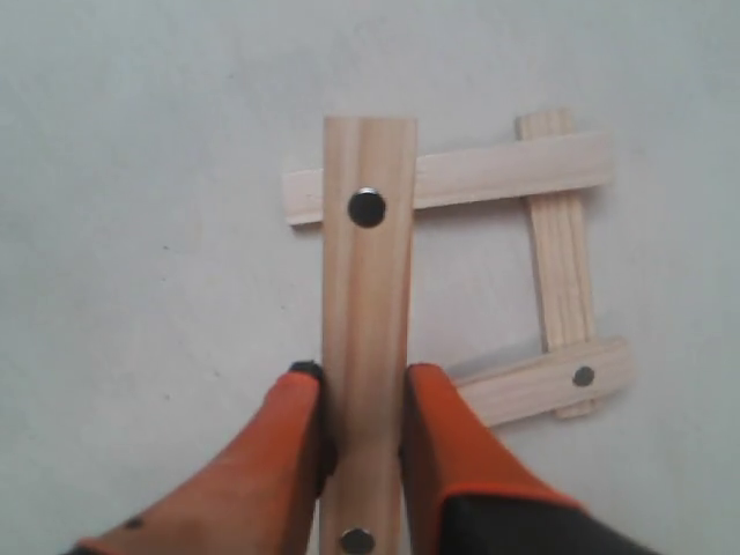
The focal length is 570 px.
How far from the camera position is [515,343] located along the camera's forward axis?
215 mm

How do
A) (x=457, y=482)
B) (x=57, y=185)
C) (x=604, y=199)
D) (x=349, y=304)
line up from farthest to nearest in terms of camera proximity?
1. (x=604, y=199)
2. (x=57, y=185)
3. (x=349, y=304)
4. (x=457, y=482)

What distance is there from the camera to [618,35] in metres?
0.20

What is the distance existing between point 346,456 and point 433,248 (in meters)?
0.13

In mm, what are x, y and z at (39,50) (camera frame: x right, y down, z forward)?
(-104, -65, 182)

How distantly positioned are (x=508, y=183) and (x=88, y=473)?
17.7 centimetres

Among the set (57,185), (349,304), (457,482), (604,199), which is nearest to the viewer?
(457,482)

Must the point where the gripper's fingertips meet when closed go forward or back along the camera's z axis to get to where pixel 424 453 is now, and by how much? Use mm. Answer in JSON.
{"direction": "back", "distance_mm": 38}

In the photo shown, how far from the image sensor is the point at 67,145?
0.19 metres

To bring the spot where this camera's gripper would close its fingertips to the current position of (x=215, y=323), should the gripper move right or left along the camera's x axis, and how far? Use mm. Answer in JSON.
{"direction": "left", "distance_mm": 53}

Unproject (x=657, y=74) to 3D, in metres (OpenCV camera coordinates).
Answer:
(0.104, -0.065, 0.206)

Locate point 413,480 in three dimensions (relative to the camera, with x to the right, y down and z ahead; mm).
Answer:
(6, 30, 75)

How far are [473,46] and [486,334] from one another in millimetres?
103

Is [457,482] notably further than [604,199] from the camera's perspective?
No

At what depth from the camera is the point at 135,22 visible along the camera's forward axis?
0.18 meters

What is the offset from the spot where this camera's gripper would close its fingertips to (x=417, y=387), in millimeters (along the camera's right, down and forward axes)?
(9, -8, -19)

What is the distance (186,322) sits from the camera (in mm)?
199

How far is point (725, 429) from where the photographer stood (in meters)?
0.23

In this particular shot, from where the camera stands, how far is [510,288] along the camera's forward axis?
21.1 centimetres

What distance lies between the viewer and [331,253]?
0.331ft

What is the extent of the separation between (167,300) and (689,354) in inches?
7.78

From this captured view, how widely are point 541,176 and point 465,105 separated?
36mm

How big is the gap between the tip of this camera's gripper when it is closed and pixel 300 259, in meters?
0.09

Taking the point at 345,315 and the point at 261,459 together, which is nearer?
the point at 261,459

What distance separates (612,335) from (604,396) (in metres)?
0.02

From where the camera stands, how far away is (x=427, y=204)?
0.19m

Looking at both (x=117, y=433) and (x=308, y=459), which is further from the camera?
(x=117, y=433)
